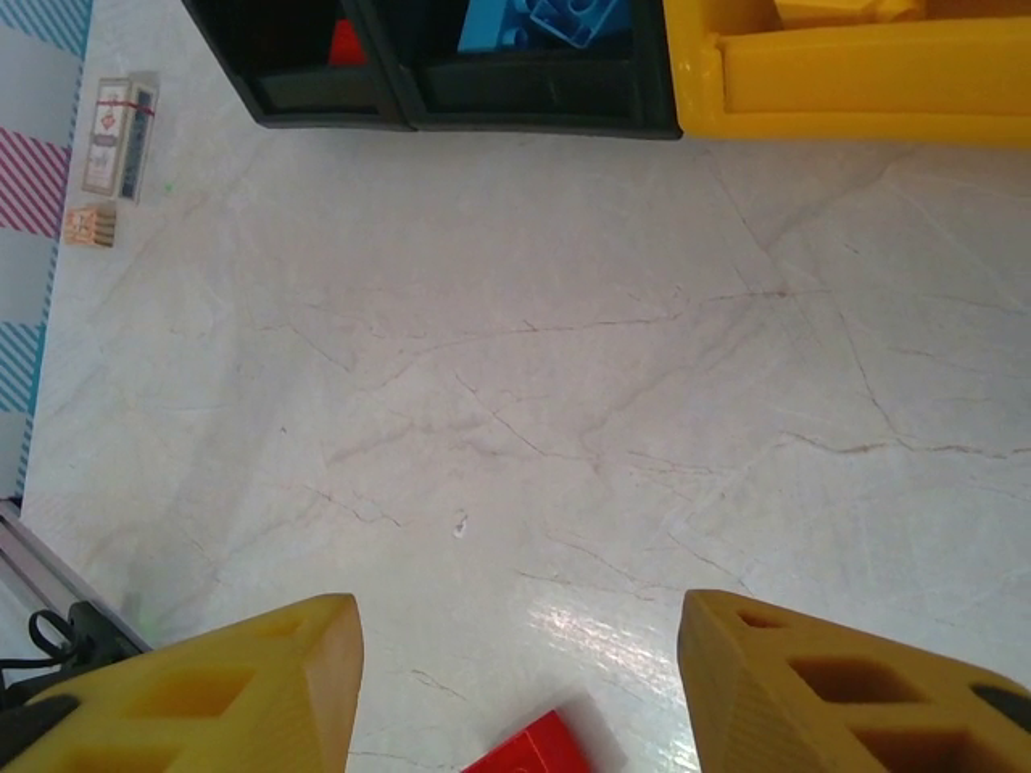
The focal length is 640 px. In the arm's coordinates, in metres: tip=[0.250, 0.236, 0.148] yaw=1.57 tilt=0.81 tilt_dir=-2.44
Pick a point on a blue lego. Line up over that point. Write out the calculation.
Blue lego: pixel (500, 24)
Spot straight below the gripper: (757, 539)
Error right in the image ≈ -0.070 m
Error up in the image ≈ 0.189 m
Image right, in the arm's axes = (cos(yaw), sin(yaw)) = (cos(1.57), sin(1.57)) = (0.001, 1.000)
Image up, in the arm's axes = (-sin(yaw), cos(yaw)) = (-1.000, 0.001)
Move = error right · image right + error up · image up = -0.070 · (0.001, 1.000) + 0.189 · (-1.000, 0.001) = (-0.189, -0.070) m
Target = tip + move = (0.250, 0.236) + (-0.189, -0.070) = (0.061, 0.166) m
Distance to move = √((-0.189)² + (-0.070)²) = 0.202 m
Already lined up (within 0.02 m)? 0.202 ≥ 0.02, so no
